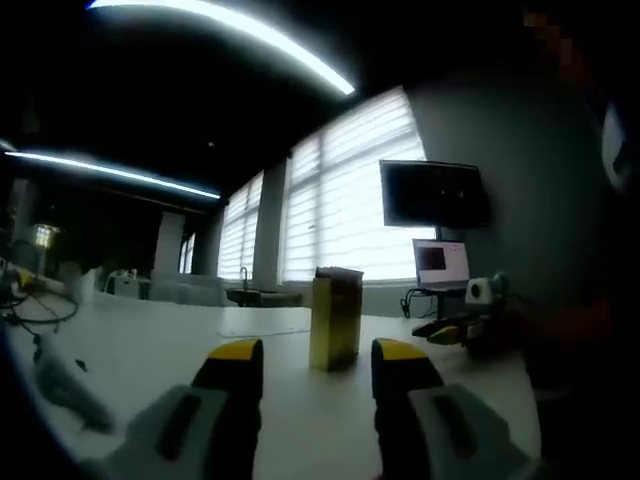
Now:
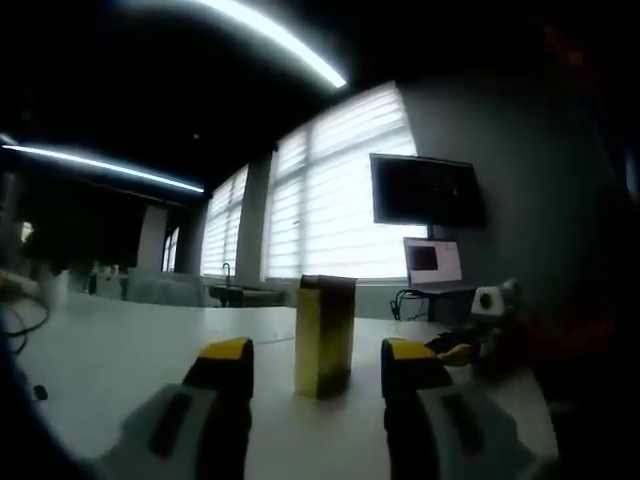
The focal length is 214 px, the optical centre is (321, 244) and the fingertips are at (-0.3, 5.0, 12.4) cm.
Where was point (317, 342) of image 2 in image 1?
[328, 327]
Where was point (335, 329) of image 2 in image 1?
[344, 319]
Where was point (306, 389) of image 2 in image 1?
[319, 364]
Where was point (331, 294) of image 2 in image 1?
[340, 282]
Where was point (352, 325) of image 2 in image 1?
[359, 316]
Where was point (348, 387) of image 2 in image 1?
[356, 365]
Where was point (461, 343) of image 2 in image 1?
[449, 325]
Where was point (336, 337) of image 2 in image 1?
[345, 325]
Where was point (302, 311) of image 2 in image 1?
[316, 306]
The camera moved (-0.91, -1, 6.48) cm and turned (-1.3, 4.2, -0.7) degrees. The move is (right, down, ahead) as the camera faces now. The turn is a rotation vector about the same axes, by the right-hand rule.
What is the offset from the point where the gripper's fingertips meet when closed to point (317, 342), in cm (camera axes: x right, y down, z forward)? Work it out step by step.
Match in image 1: (328, 327)
Lens distortion: too large to triangulate
Depth ≈ 24.8 cm
Right of the camera ≈ -0.5 cm
Down from the camera ≈ 12.2 cm
Offset = (right, down, depth) - fingertips = (-0.5, 12.2, 24.8) - (-0.3, 5.0, 12.4) = (-0.2, 7.2, 12.4) cm
Between the fingers? no
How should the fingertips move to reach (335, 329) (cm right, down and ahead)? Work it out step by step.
Match in image 1: (344, 319)
Lens distortion: too large to triangulate
Depth ≈ 28.4 cm
Right of the camera ≈ 2.1 cm
Down from the camera ≈ 12.0 cm
Offset = (right, down, depth) - fingertips = (2.1, 12.0, 28.4) - (-0.3, 5.0, 12.4) = (2.4, 7.0, 16.0) cm
Between the fingers? no
